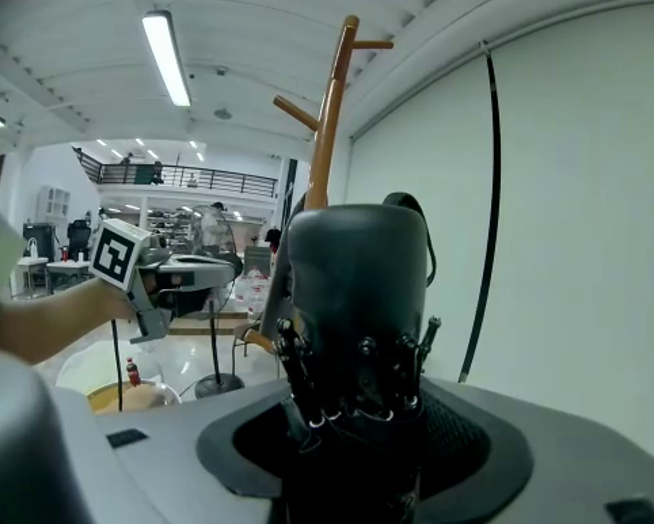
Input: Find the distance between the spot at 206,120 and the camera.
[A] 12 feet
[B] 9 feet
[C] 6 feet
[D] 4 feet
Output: B
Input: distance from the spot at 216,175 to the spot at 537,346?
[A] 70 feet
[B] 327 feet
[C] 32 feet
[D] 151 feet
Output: C
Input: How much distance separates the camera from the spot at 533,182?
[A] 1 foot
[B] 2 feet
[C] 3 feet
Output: B
